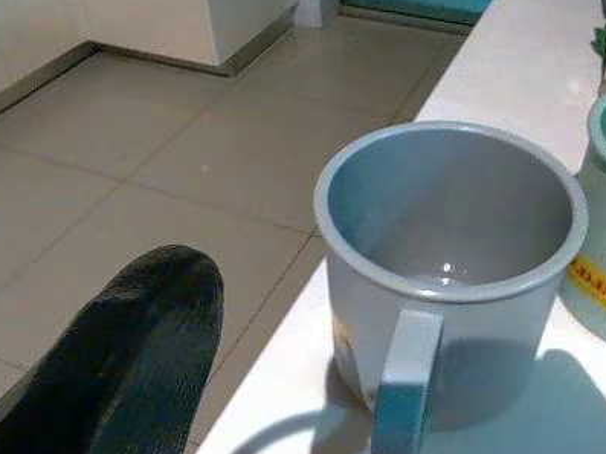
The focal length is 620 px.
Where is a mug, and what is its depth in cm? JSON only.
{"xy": [454, 223], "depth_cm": 24.1}
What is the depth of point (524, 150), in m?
0.21
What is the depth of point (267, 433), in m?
0.21
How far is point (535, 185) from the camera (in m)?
0.21
